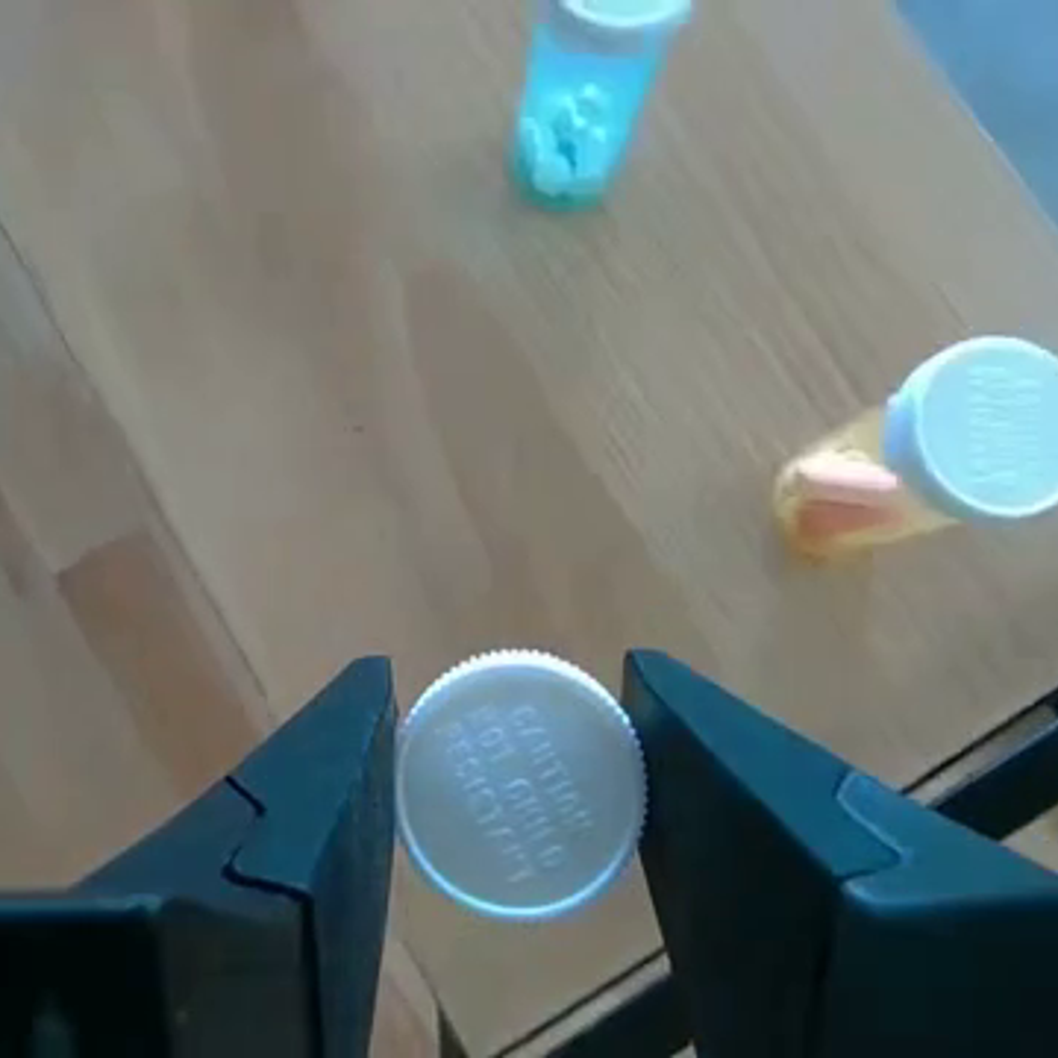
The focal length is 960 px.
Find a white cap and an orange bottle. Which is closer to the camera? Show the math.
White cap: at (518, 777), depth: about 9.5 cm
Orange bottle: at (953, 456), depth: about 13.3 cm
Comparison: 9.5 < 13.3
Closer to the camera: white cap
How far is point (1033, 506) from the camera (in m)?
0.132
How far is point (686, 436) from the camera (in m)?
0.197
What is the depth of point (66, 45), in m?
0.209
